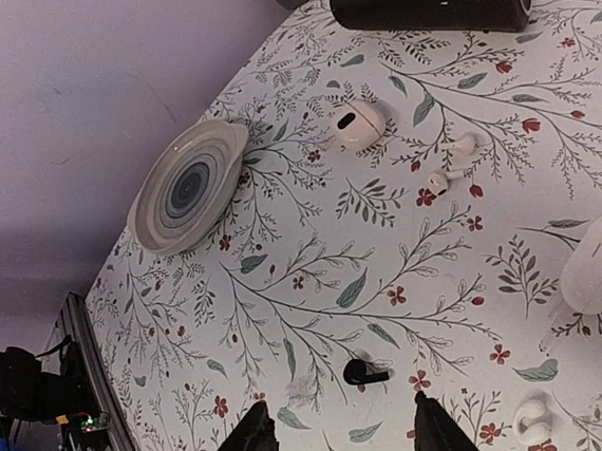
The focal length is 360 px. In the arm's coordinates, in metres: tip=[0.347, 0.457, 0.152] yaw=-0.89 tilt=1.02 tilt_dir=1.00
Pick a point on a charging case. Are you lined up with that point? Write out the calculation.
Charging case: pixel (599, 268)
Spot straight below the gripper: (446, 407)
Offset right in the picture ≈ 0.107 m
Offset up in the picture ≈ 0.061 m
Picture right, in the arm's axes = (cos(yaw), sin(yaw)) = (cos(-0.89), sin(-0.89)) = (0.629, -0.777)
Picture up, in the arm's axes = (-sin(yaw), cos(yaw)) = (0.777, 0.629)
Move = offset right * picture right + offset up * picture up = 0.107 * (0.629, -0.777) + 0.061 * (0.777, 0.629) = (0.115, -0.045) m
New position = tip + move = (0.347, 0.457) + (0.115, -0.045) = (0.462, 0.412) m
Distance to move = sqrt(0.115^2 + (-0.045)^2) = 0.123 m
Lined up (within 0.02 m)? 0.123 >= 0.02, so no
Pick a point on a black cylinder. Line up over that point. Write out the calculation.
Black cylinder: pixel (362, 4)
Spot straight below the gripper: (446, 407)
Offset right in the picture ≈ -0.006 m
Offset up in the picture ≈ 0.378 m
Picture right, in the arm's axes = (cos(yaw), sin(yaw)) = (cos(-0.89), sin(-0.89)) = (0.629, -0.777)
Picture up, in the arm's axes = (-sin(yaw), cos(yaw)) = (0.777, 0.629)
Move = offset right * picture right + offset up * picture up = -0.006 * (0.629, -0.777) + 0.378 * (0.777, 0.629) = (0.290, 0.242) m
New position = tip + move = (0.347, 0.457) + (0.290, 0.242) = (0.637, 0.699) m
Distance to move = sqrt(0.290^2 + 0.242^2) = 0.378 m
Lined up to begin with (within 0.02 m)? 0.378 >= 0.02, so no
